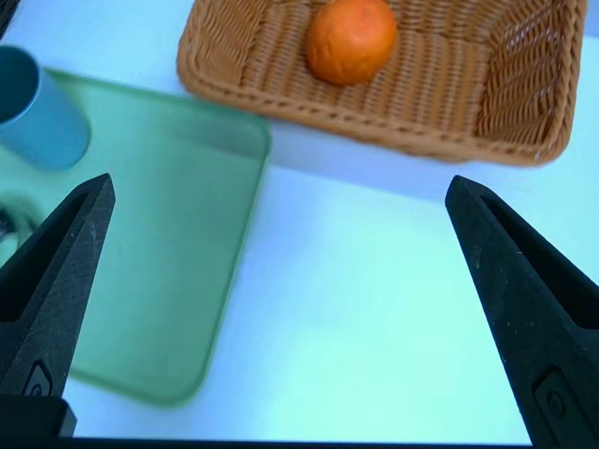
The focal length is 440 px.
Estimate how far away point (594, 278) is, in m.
0.36
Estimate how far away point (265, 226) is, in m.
0.39
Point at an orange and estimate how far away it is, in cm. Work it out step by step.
Position in the image: (350, 36)
Edges: (306, 38), (396, 38)
Apparent size = 396 − 306 = 90 px
Physical size ≈ 7.3 cm
Depth = focal length × physical size / apparent size = 440 × 7.3 / 90 = 35.7 cm
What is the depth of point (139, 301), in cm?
37.4
